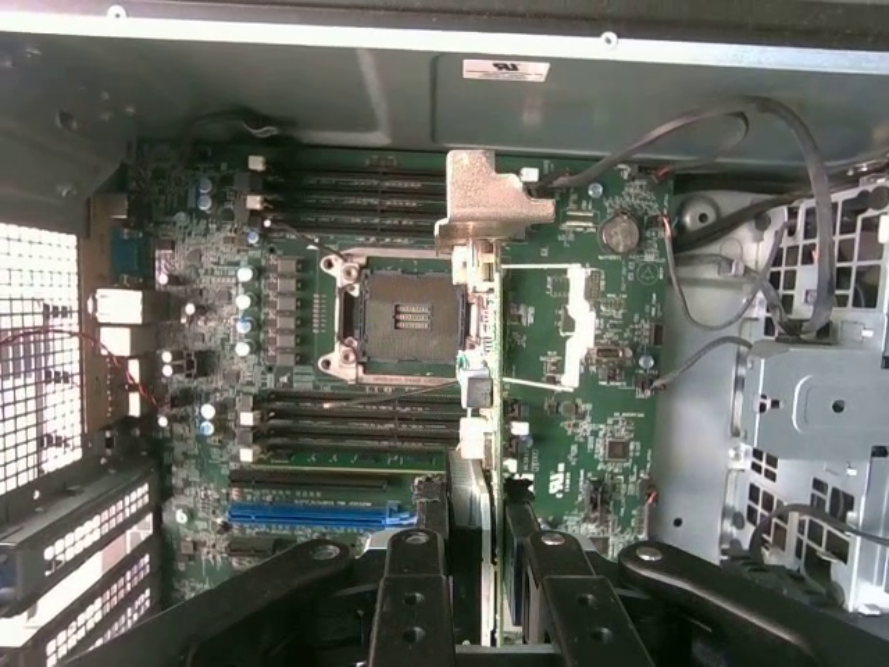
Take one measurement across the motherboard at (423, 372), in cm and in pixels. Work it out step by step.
Real size ≈ 28.0 cm
Edge pixels: (157, 372), (657, 372)
Size in the image = 657 - 157 = 500 px
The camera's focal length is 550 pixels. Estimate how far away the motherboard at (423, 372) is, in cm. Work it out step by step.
Distance from the camera = focal length · real size / size in the image = 550 · 28.0 / 500 = 30.8 cm
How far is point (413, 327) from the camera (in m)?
0.31
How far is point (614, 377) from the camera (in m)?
0.31
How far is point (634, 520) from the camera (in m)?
0.32
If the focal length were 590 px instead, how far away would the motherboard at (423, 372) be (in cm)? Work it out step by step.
Distance from the camera = focal length · real size / size in the image = 590 · 28.0 / 500 = 33.0 cm
